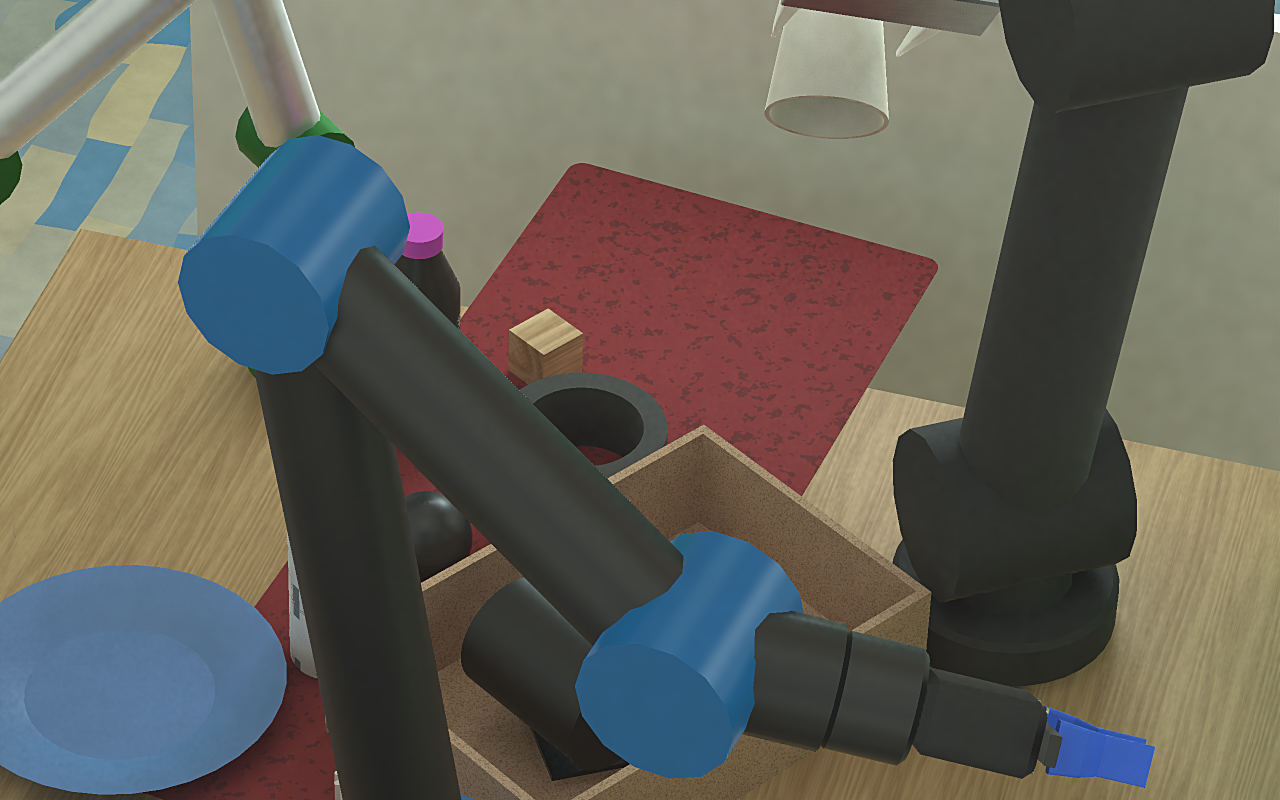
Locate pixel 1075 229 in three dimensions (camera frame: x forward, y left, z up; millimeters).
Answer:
(2715, -240, 94)

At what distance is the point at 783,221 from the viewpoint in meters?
3.31

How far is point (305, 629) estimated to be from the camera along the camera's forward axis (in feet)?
9.61

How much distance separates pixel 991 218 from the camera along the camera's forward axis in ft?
11.09

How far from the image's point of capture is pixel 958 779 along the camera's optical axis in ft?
9.54

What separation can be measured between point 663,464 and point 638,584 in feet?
2.12

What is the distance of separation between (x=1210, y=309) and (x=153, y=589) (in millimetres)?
806

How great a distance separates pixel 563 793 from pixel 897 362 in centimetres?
69.0

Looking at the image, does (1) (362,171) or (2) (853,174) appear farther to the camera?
(2) (853,174)

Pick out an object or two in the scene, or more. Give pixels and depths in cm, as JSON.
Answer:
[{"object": "block", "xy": [544, 347], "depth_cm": 314.9}]

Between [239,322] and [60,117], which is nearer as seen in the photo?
[239,322]

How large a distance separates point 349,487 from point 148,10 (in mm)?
556

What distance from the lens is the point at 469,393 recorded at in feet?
7.85

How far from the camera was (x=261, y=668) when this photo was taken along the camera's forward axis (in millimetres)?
2941

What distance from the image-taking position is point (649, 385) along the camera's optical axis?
317.5 centimetres

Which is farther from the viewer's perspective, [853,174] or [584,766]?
[853,174]

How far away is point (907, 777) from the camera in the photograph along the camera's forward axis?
9.536 feet

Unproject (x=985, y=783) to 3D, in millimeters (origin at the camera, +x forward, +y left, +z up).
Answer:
(2905, -204, -226)
